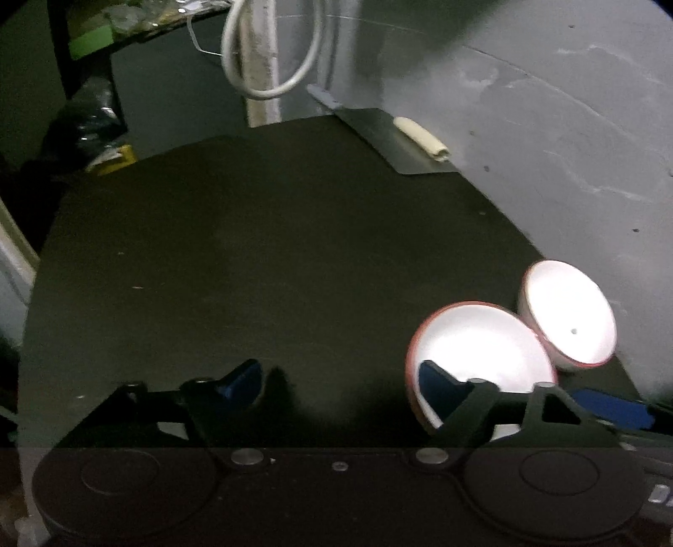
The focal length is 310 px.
Operator: Which is the far one, the spot at (487, 311) or the spot at (80, 236)? Reply in plain English.
Robot: The spot at (80, 236) lies farther out.
Operator: Along the viewing direction, how far away is the spot at (260, 165)? Reply in plain English.
Robot: Its depth is about 31 centimetres.
Operator: Who's farther from the camera here, the spot at (602, 346) or the spot at (374, 180)? Reply in plain English.
Robot: The spot at (374, 180) is more distant.
Operator: Depth estimate for the spot at (257, 192), please. Reply in plain English.
Robot: The depth is 28 centimetres.
Operator: Please report the distance between the lens and the spot at (120, 250). Reply in plain English.
Robot: Roughly 23 centimetres from the viewpoint.
